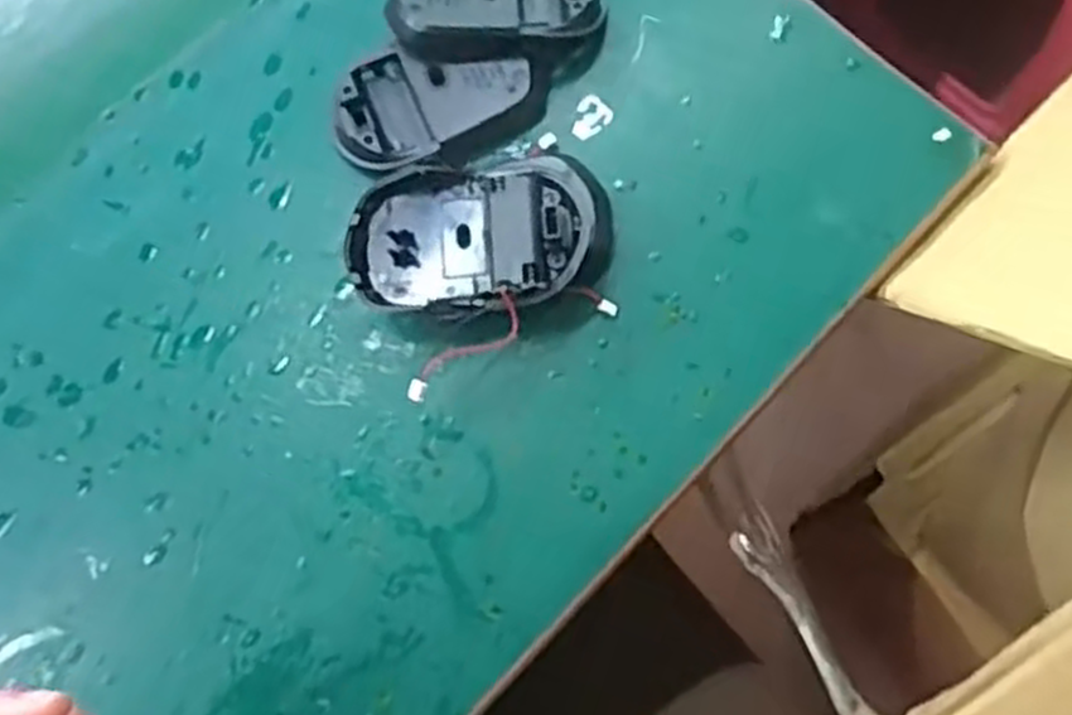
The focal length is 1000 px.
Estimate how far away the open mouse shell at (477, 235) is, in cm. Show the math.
Edge pixels: (343, 251), (611, 224)
Physical size ≈ 11.1 cm
Size in pixels = sqrt((611 - 343)^2 + (251 - 224)^2) = 269 px
Distance from the camera = focal length * physical size / size in pixels = 1000 * 11.1 / 269 = 41.3 cm
